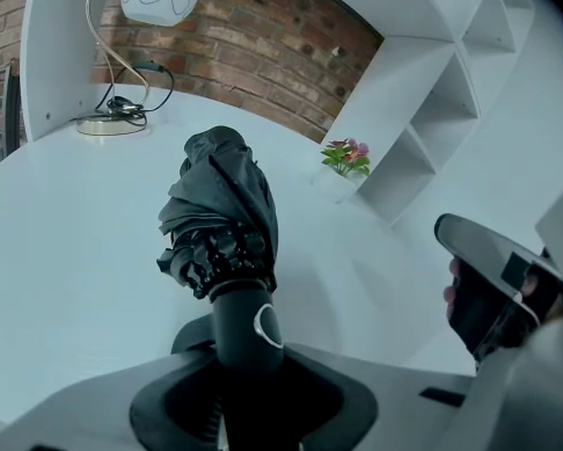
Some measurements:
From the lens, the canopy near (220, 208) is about 0.097 m away.
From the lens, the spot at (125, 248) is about 0.121 m away.
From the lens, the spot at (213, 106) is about 0.445 m away.
